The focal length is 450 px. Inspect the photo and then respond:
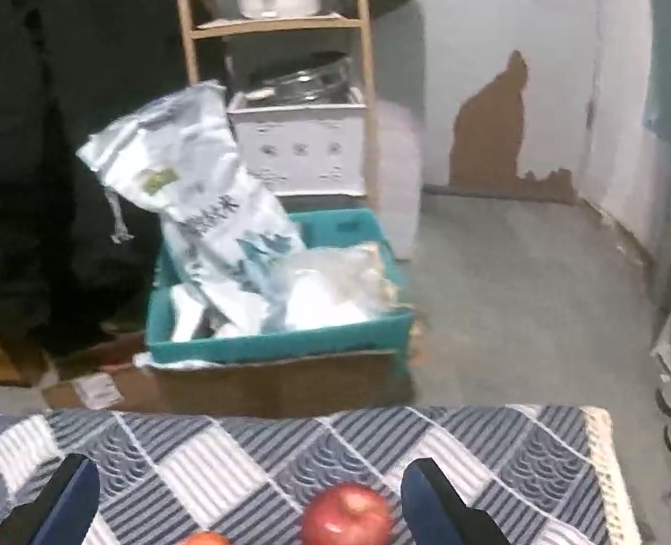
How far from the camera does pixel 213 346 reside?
538 millimetres

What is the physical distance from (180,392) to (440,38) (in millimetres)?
1372

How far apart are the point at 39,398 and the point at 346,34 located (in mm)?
1092

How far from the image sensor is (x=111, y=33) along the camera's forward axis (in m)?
0.555

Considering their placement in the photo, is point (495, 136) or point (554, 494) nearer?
point (554, 494)

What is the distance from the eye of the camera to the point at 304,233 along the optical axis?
0.759m

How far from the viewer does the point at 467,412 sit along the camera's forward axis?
0.416 metres

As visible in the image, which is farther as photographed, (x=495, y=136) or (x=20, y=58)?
(x=495, y=136)

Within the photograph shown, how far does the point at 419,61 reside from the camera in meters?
0.980

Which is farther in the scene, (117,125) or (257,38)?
(257,38)

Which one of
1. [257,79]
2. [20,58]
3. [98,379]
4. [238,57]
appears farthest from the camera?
[238,57]

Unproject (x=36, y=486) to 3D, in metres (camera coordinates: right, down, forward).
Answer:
(-0.278, 0.197, 0.320)

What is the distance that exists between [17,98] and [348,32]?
0.691m

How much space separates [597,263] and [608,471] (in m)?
1.219

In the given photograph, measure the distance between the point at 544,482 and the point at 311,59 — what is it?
81.4 cm

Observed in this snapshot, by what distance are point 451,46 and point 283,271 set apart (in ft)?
3.932

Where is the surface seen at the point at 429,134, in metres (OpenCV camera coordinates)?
(0.354, -0.505, 1.570)

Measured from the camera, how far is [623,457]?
0.776 m

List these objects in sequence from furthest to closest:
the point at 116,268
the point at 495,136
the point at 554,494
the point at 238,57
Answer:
the point at 495,136 > the point at 238,57 > the point at 116,268 > the point at 554,494

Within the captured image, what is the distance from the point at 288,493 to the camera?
36.1cm

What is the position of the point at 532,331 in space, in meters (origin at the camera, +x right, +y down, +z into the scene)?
(0.522, 0.134, 1.095)

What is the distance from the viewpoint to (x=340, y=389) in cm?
62.6

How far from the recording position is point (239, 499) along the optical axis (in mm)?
354
